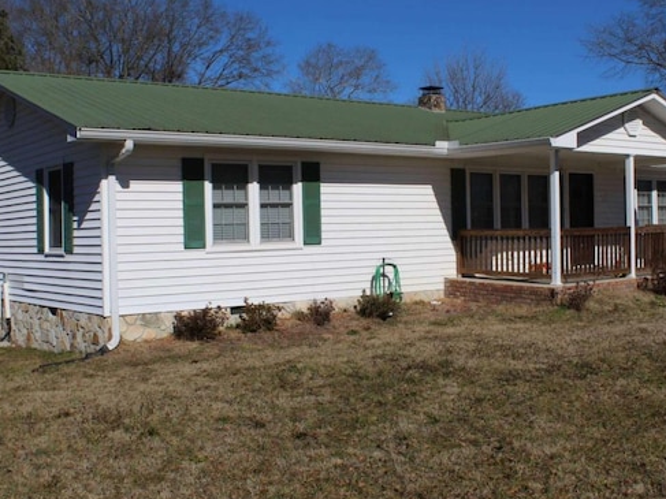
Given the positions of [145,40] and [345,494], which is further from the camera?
[145,40]

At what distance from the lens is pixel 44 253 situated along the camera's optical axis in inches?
462

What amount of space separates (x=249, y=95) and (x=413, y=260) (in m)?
4.34

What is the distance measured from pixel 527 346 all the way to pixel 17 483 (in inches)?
230

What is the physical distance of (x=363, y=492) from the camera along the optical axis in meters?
4.70

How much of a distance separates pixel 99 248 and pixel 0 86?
3416 millimetres

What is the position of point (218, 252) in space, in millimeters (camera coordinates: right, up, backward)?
(-1633, -38, -11139)

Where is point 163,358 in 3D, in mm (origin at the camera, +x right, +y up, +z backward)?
(-2047, -1320, -9475)

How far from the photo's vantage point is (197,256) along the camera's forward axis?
35.9 feet

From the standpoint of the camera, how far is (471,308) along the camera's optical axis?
12727mm

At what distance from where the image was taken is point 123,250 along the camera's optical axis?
408 inches

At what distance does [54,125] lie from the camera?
11.3 metres

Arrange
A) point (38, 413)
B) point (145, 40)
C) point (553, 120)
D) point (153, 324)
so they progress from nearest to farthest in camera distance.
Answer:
point (38, 413), point (153, 324), point (553, 120), point (145, 40)

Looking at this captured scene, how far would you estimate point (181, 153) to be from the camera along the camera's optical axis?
10755mm

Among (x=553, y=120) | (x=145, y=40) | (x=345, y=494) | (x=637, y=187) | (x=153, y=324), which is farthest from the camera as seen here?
(x=145, y=40)

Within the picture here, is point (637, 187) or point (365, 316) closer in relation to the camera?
point (365, 316)

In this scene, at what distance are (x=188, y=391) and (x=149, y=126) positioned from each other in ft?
13.4

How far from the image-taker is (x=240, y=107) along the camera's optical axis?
42.7 ft

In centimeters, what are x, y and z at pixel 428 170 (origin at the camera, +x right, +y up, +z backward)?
(167, 138, -1362)

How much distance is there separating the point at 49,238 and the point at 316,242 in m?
3.99

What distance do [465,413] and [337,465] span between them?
1.52 m

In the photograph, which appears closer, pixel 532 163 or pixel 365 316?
pixel 365 316

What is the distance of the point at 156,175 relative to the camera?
10596mm
